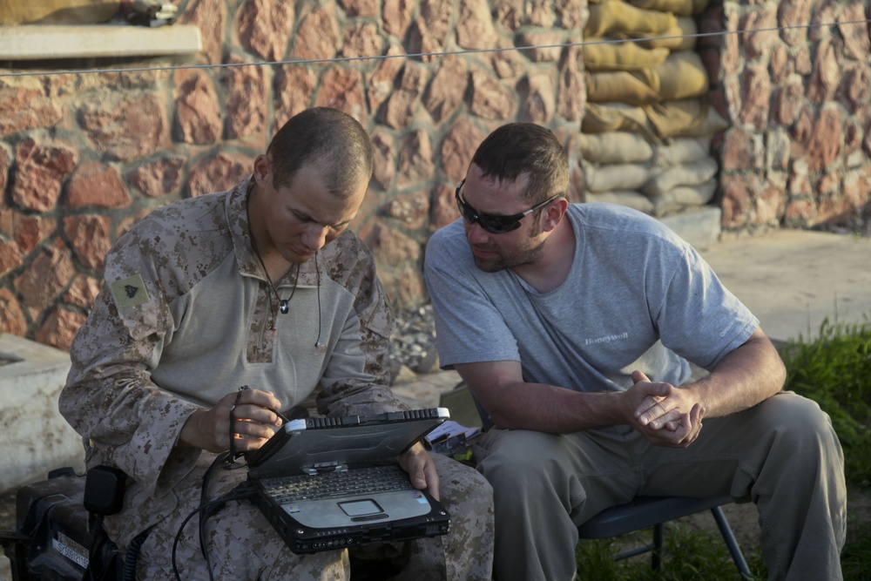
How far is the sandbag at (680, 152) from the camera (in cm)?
685.9
